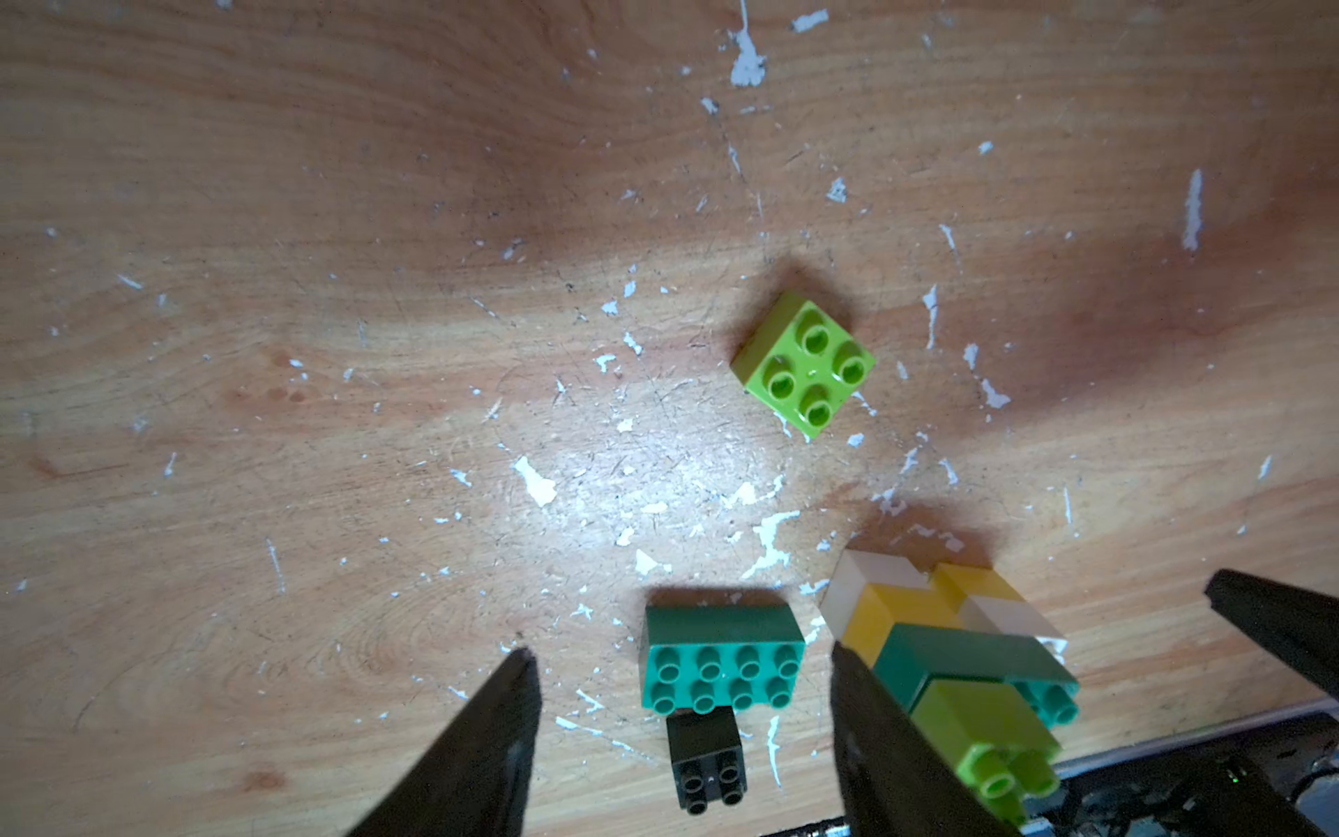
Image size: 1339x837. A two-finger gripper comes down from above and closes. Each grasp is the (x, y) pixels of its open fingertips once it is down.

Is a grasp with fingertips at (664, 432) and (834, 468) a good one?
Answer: No

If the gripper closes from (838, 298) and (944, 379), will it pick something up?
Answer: No

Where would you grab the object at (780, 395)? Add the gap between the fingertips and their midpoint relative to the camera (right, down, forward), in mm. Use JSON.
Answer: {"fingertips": [[688, 357], [861, 409]], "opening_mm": 67, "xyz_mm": [35, -7, 162]}

